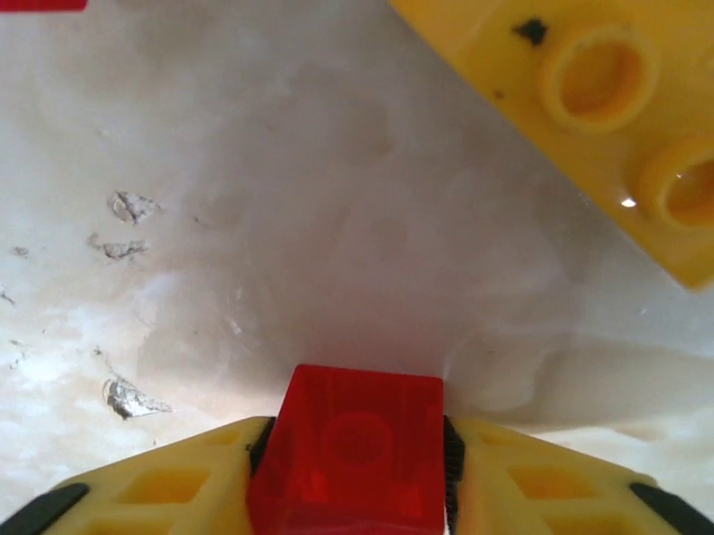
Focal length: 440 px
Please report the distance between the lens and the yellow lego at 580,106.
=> 4.2 cm.
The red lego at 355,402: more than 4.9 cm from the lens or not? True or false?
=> True.
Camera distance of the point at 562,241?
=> 7.2 cm.
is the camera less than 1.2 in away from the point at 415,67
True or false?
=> False.
